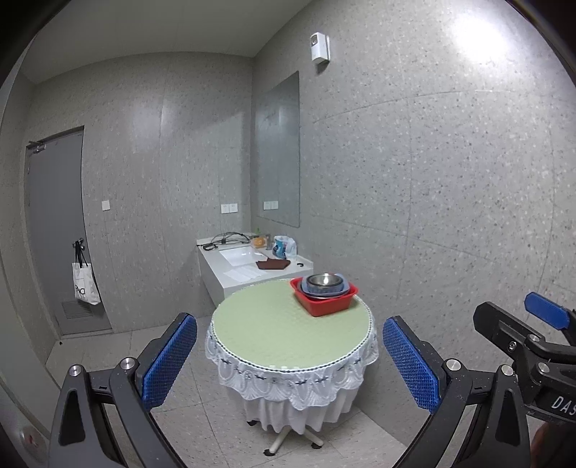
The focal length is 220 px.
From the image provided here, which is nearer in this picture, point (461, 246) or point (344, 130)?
point (461, 246)

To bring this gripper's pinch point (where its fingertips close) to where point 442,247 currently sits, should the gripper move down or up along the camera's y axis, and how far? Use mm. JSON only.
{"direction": "up", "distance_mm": 49}

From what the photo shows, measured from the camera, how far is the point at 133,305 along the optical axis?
188.0cm

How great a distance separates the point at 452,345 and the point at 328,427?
3.119 feet

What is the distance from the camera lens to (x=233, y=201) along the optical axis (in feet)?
7.22

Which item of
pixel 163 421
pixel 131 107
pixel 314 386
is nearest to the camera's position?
pixel 314 386

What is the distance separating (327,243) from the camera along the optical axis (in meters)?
1.31

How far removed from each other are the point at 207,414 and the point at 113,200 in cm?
194.8

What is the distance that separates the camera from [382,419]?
1004 mm

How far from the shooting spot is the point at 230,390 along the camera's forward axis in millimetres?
680

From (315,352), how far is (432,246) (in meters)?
0.58

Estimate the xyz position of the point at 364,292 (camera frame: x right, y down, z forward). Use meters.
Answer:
(0.395, 0.214, 1.090)

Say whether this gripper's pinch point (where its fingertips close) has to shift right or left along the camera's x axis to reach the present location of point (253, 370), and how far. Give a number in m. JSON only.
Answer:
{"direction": "left", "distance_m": 0.097}

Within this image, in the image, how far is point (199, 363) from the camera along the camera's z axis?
1.61 metres

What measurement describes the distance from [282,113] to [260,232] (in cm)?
113.1

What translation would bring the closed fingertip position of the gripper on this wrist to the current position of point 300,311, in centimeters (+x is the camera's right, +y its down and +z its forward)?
(4.8, 19.7, 69.6)

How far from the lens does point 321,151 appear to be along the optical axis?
120.5 cm

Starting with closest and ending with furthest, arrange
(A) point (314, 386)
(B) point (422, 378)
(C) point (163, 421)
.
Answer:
(B) point (422, 378) → (A) point (314, 386) → (C) point (163, 421)

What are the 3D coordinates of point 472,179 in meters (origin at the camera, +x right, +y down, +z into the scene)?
(0.625, -0.241, 0.532)

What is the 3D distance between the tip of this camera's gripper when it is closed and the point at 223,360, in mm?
603

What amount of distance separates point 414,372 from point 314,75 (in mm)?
1550

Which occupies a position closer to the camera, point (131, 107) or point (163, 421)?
point (163, 421)

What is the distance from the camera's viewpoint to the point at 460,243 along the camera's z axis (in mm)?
620

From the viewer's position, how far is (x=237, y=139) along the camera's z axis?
6.700 feet

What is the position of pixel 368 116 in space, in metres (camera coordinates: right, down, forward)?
(0.380, -0.629, 0.859)

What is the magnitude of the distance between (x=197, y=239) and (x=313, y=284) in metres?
1.65
